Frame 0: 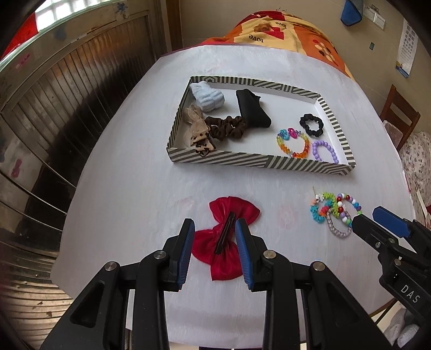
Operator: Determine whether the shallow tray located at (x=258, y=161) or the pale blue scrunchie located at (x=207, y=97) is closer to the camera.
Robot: That's the shallow tray.
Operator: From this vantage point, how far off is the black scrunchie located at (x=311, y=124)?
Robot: Around 0.311 m.
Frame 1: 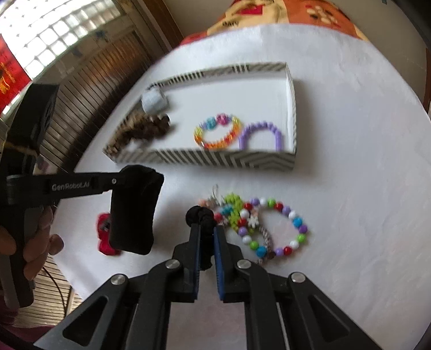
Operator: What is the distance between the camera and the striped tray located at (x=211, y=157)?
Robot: About 0.216 m from the camera.
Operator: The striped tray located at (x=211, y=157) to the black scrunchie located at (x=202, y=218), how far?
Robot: Approximately 0.104 m.
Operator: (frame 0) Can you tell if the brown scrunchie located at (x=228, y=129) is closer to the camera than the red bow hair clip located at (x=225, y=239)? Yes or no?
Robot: no
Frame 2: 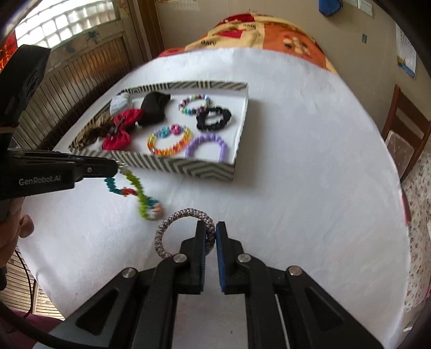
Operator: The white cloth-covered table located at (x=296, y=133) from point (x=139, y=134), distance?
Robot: They're about 0.281 m apart.
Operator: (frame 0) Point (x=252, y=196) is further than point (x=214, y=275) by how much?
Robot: About 0.058 m further away.
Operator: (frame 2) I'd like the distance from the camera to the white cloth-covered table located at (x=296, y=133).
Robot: Roughly 0.248 m.
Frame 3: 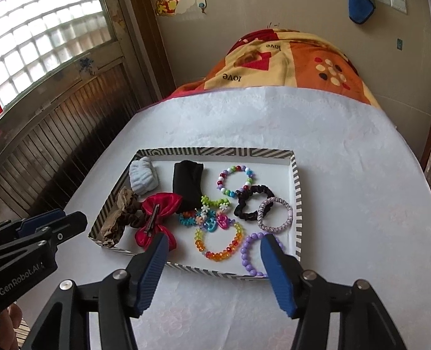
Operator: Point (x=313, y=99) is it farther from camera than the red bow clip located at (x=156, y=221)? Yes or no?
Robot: yes
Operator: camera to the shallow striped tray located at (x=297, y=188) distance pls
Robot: The depth is 0.281 m.
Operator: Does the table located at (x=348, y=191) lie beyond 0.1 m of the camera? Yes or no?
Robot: yes
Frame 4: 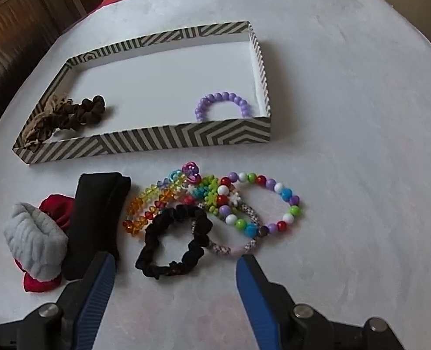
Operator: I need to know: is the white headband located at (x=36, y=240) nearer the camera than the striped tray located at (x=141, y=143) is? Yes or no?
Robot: yes
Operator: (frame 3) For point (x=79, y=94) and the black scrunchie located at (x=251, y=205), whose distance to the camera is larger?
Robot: Point (x=79, y=94) is the more distant one.
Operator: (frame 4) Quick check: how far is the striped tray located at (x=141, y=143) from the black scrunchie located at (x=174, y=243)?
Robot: Somewhere around 0.114 m.
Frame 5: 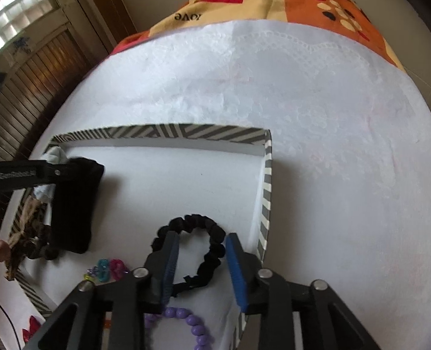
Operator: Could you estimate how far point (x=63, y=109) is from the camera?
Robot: Estimated at 0.334 m.
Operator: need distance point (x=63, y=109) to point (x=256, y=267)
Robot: Somewhere around 0.520 m.
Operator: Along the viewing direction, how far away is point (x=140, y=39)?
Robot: Close to 0.285 m.
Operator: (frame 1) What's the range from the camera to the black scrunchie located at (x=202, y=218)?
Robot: Looks like 0.126 m.
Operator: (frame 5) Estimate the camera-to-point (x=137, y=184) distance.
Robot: I'd estimate 0.181 m.
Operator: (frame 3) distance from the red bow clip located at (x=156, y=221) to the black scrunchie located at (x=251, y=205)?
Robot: The distance is about 0.152 m.
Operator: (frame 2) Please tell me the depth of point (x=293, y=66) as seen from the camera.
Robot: 0.329 m.
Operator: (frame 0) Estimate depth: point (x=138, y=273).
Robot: I'd estimate 0.062 m.
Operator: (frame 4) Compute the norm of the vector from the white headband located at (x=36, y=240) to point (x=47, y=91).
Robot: Straight line: 0.290 m.
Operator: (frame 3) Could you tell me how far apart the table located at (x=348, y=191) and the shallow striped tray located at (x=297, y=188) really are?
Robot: 0.115 m
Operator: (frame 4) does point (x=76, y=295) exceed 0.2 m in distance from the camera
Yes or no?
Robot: no
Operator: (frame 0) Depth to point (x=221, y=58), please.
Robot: It's about 0.400 m away.
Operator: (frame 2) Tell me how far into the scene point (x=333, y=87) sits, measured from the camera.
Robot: That's 0.304 m.
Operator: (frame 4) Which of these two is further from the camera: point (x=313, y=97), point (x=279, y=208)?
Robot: Point (x=313, y=97), it's more distant.
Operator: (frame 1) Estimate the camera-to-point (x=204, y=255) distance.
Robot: Close to 0.119 m.
